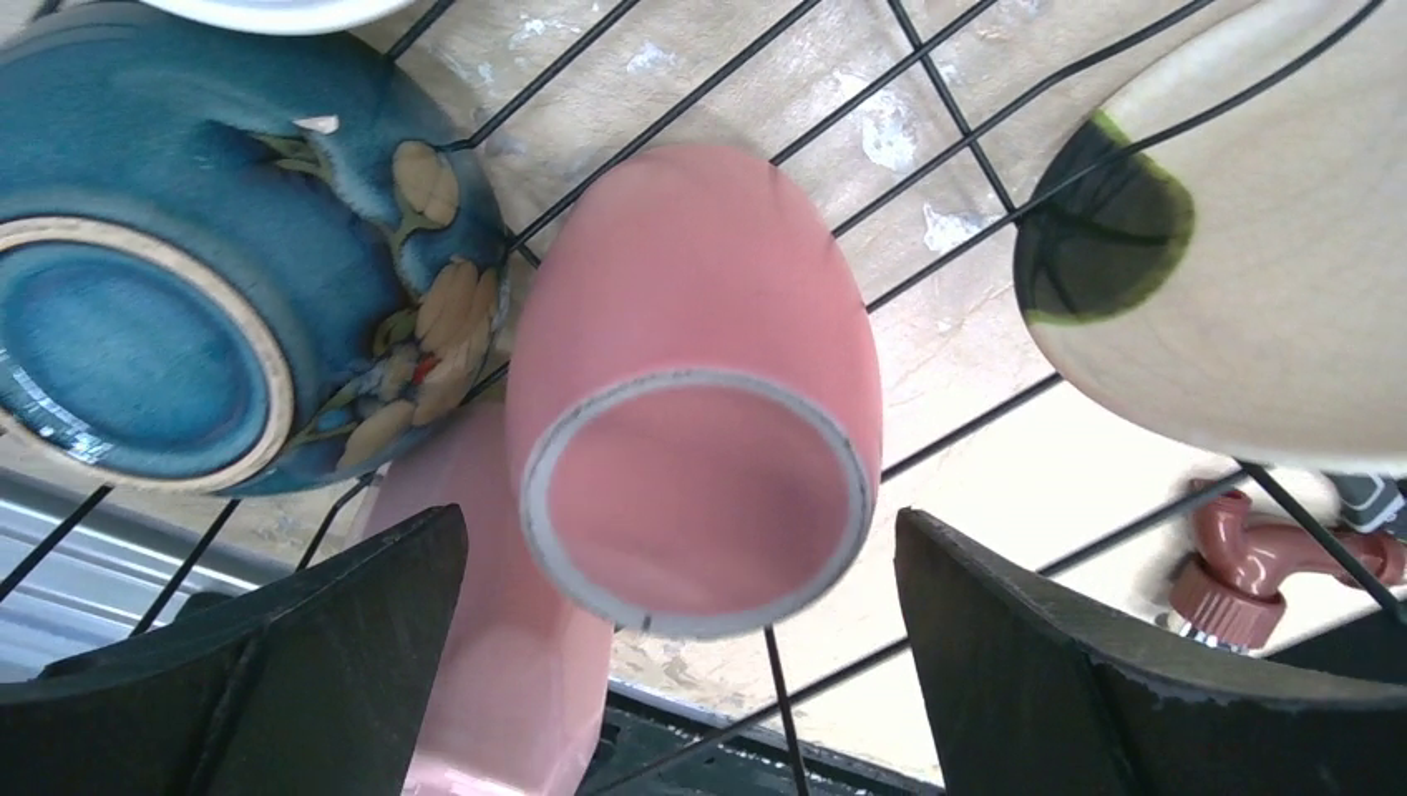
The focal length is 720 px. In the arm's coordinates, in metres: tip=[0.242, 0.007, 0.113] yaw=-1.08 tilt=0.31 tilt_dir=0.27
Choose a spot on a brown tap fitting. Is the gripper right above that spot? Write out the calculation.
Brown tap fitting: pixel (1258, 548)
Where the gripper would land: (677, 519)
Offset right in the image: about 0.238 m
Offset up in the image: about -0.099 m
Image right, in the arm's axes = (cos(yaw), sin(yaw)) = (cos(-1.08), sin(-1.08)) = (0.471, -0.882)
Image up, in the arm's axes = (-sin(yaw), cos(yaw)) = (0.882, 0.471)
Move = offset right * image right + offset up * image up = 0.238 * (0.471, -0.882) + (-0.099) * (0.882, 0.471) = (0.025, -0.257) m
New position = tip + move = (0.242, 0.007) + (0.025, -0.257) = (0.267, -0.250) m
Distance to move = sqrt(0.025^2 + (-0.257)^2) = 0.258 m
Lined up (within 0.02 m)? 0.258 >= 0.02, so no
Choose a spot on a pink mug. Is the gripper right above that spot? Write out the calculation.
Pink mug: pixel (696, 402)
Where the gripper would land: (677, 519)
Offset right in the image: about 0.002 m
Offset up in the image: about 0.041 m
Image right, in the arm's axes = (cos(yaw), sin(yaw)) = (cos(-1.08), sin(-1.08)) = (0.471, -0.882)
Image up, in the arm's axes = (-sin(yaw), cos(yaw)) = (0.882, 0.471)
Move = offset right * image right + offset up * image up = 0.002 * (0.471, -0.882) + 0.041 * (0.882, 0.471) = (0.037, 0.018) m
New position = tip + move = (0.242, 0.007) + (0.037, 0.018) = (0.279, 0.025) m
Distance to move = sqrt(0.037^2 + 0.018^2) = 0.041 m
Lined up (within 0.02 m)? 0.041 >= 0.02, so no
